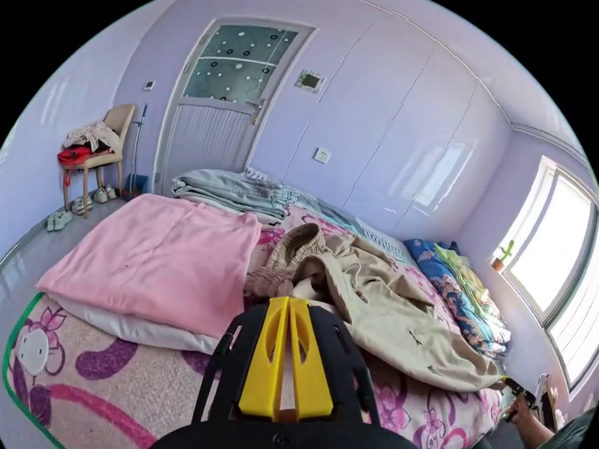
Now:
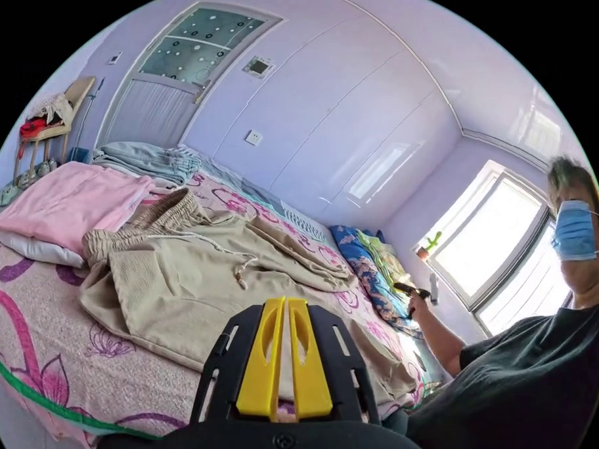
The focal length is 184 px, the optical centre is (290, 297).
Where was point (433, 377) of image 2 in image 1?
[508, 401]
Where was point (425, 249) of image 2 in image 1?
[500, 260]
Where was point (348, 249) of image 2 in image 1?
[429, 267]
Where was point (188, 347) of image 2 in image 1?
hidden
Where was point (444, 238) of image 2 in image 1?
[517, 247]
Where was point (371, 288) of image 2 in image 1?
[457, 311]
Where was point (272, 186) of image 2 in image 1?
[345, 204]
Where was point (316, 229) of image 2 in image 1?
[394, 246]
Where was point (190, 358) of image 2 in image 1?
hidden
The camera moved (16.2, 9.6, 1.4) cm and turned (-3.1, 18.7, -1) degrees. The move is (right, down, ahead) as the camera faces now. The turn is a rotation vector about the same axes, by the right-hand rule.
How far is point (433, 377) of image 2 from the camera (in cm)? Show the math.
Match in image 1: (508, 401)
Lens distortion: too large to triangulate
Depth ≈ 88.0 cm
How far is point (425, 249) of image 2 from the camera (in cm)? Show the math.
Match in image 1: (500, 260)
Lens distortion: too large to triangulate
Depth ≈ 145.1 cm
